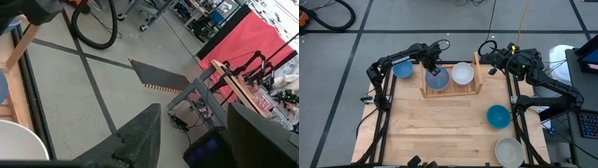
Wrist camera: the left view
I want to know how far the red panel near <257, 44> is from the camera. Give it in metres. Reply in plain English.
Looks like 4.49 m.
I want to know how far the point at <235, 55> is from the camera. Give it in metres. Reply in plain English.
Looks like 4.76 m.
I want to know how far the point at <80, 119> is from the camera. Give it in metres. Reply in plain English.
Looks like 1.82 m.
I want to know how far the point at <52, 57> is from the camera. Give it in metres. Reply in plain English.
Looks like 2.08 m.
